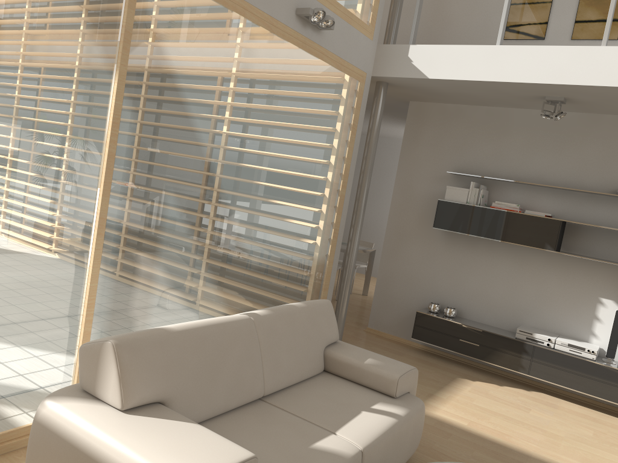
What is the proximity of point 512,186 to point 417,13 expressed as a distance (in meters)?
1.96

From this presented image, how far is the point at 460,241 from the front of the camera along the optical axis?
574cm

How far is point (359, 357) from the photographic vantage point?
338 cm

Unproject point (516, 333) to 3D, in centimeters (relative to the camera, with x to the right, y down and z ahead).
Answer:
(201, 98, 518)

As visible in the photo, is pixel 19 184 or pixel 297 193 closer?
pixel 19 184

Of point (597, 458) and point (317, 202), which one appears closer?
point (597, 458)

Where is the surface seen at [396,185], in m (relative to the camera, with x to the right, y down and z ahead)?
(1.00, -0.53, 6.13)

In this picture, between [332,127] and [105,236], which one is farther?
[332,127]

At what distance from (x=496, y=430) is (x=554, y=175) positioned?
2.57m

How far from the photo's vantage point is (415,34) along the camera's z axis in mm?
4971

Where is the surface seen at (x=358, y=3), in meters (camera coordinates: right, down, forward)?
(0.43, -1.99, 4.67)

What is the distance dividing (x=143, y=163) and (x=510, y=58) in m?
3.13

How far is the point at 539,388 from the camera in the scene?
525cm

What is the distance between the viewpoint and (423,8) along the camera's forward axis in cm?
599

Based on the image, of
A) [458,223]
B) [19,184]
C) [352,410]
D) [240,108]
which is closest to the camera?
[19,184]

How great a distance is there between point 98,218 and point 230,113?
1.18 metres

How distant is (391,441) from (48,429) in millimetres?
1637

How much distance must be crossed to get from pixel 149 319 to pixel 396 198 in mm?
3551

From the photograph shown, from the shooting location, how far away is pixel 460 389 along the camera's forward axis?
483 centimetres

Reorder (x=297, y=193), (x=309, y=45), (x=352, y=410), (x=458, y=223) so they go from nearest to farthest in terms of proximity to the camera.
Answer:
(x=352, y=410) → (x=309, y=45) → (x=297, y=193) → (x=458, y=223)

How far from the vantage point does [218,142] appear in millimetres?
3554

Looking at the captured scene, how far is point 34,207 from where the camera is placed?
2.61 metres

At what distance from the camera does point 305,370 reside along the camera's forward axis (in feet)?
10.5
